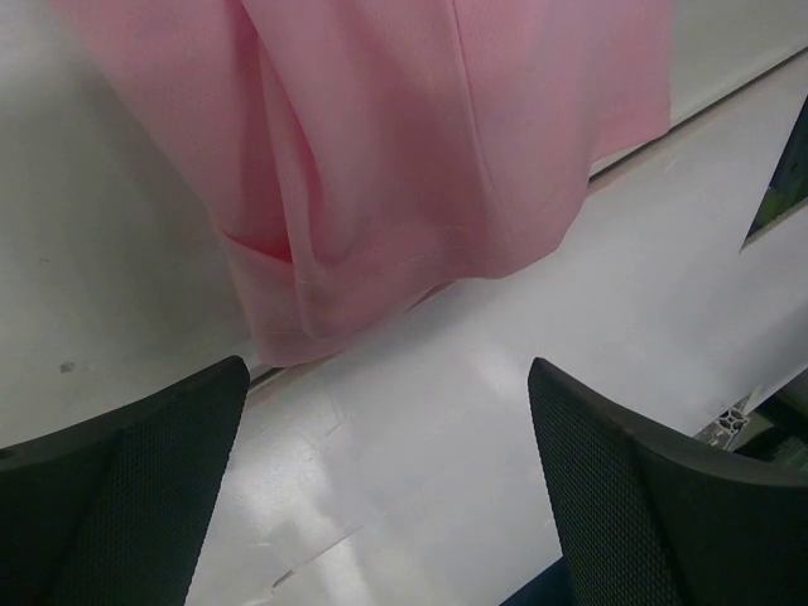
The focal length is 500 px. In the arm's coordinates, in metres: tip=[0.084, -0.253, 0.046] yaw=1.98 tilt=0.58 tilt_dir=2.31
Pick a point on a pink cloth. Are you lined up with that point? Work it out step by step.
Pink cloth: at (380, 152)
Spot straight below the gripper: (334, 299)
Error right in the image ≈ 0.012 m
Error up in the image ≈ 0.056 m
Image right, in the arm's axes = (cos(yaw), sin(yaw)) = (cos(1.98), sin(1.98)) = (-0.398, 0.917)
Image up, in the arm's axes = (-sin(yaw), cos(yaw)) = (-0.917, -0.398)
Move = error right · image right + error up · image up = 0.012 · (-0.398, 0.917) + 0.056 · (-0.917, -0.398) = (-0.056, -0.011) m
Goal = tip + move = (0.084, -0.253) + (-0.056, -0.011) = (0.028, -0.264) m
Length of the move = √((-0.056)² + (-0.011)²) = 0.057 m
Lined up (within 0.02 m)? 0.057 ≥ 0.02, so no
